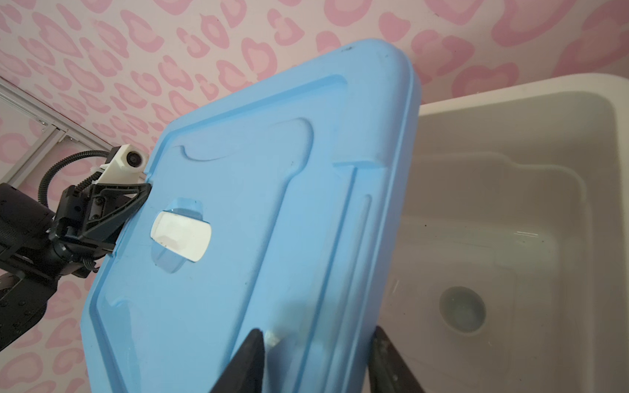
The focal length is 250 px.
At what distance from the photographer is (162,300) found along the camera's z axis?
183 millimetres

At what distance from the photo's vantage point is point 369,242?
0.315 ft

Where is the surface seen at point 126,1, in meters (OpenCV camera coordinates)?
(-0.278, -0.269, 0.368)

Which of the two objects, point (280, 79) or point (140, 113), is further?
point (140, 113)

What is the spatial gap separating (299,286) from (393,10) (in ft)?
1.045

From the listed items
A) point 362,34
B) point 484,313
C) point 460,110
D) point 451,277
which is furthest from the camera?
point 362,34

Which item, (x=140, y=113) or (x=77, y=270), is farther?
(x=140, y=113)

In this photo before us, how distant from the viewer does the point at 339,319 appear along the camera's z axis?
0.296ft

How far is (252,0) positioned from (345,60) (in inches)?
10.62

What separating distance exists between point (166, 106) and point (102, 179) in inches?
10.40

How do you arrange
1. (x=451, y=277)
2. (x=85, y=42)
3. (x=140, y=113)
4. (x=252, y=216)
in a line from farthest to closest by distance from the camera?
(x=140, y=113)
(x=85, y=42)
(x=451, y=277)
(x=252, y=216)

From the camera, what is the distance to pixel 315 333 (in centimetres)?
9.3

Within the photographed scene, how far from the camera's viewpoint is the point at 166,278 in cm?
19.1

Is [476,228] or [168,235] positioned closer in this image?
[168,235]

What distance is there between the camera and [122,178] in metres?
0.346

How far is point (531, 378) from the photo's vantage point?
22.1cm

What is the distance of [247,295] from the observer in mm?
127

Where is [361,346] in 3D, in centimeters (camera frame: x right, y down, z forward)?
(1.7, 5.0, 8.8)

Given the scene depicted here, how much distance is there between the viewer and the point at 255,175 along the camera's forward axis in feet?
0.520

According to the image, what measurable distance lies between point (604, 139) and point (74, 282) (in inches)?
39.52

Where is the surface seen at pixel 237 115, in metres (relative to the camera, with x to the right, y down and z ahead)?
(-0.065, -0.064, 0.209)

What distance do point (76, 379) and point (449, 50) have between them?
1065mm

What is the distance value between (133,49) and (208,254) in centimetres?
45.9
